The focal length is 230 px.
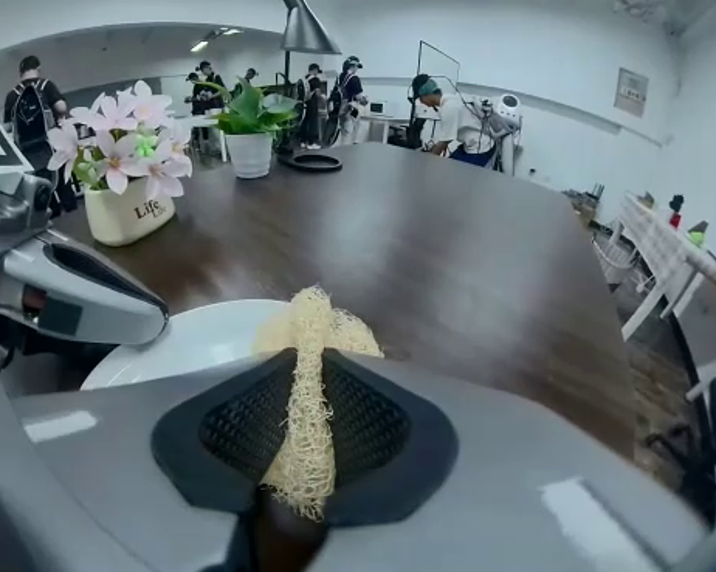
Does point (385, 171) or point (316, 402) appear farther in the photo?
point (385, 171)

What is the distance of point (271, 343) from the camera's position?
0.122m

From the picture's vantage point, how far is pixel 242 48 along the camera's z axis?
307.0cm

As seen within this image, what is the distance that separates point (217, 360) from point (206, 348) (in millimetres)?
13

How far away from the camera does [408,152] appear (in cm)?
81.2

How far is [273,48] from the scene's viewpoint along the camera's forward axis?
3.302 m

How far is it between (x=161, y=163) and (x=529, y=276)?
0.439 metres

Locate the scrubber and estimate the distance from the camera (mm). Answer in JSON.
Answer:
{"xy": [315, 321], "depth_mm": 108}

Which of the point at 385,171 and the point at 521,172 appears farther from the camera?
the point at 521,172

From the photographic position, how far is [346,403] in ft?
0.303

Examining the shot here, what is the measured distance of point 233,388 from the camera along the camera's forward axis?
2.82 inches

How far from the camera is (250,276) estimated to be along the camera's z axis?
8.33 inches

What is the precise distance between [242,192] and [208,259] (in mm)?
208

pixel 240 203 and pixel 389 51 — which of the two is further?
pixel 389 51

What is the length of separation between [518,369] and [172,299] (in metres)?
0.291

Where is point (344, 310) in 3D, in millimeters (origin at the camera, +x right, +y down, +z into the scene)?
(-11, 21, 197)

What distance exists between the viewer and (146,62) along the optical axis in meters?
2.139

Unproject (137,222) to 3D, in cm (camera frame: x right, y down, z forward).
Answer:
(-27.8, -7.0, 21.0)
